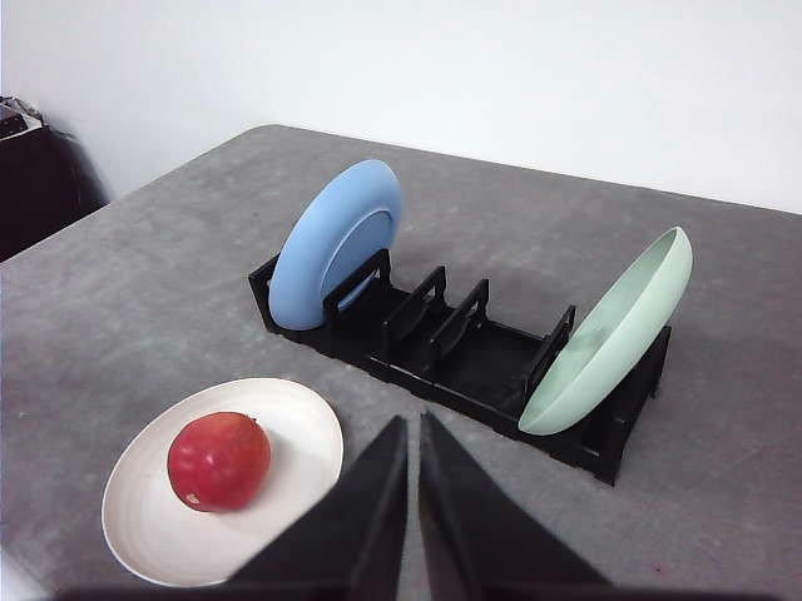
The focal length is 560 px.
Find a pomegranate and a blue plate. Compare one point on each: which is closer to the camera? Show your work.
Pomegranate: pixel (218, 457), depth ≈ 43.5 cm
Blue plate: pixel (352, 218), depth ≈ 52.8 cm
Comparison: 43.5 < 52.8
Closer to the camera: pomegranate
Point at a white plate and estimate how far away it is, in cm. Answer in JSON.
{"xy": [173, 545], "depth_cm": 45.4}
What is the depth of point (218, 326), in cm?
67.3
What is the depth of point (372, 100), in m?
0.976
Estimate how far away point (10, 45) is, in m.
1.461
